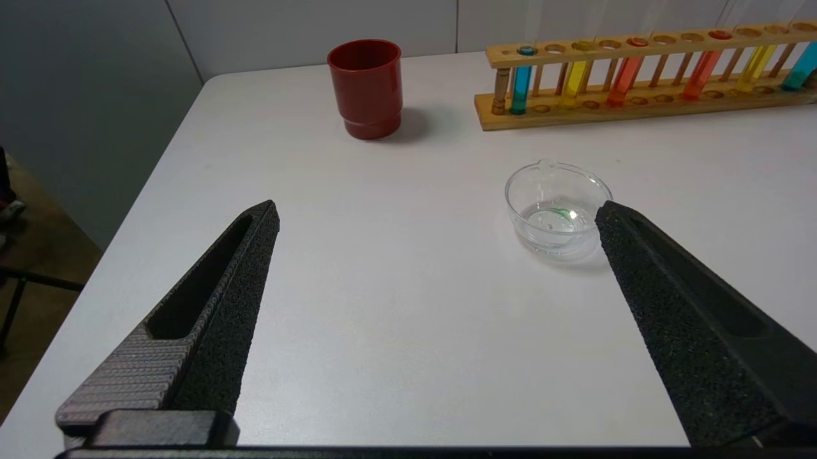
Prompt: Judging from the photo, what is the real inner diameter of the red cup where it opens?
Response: 0.075 m

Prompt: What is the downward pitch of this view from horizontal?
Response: 48°

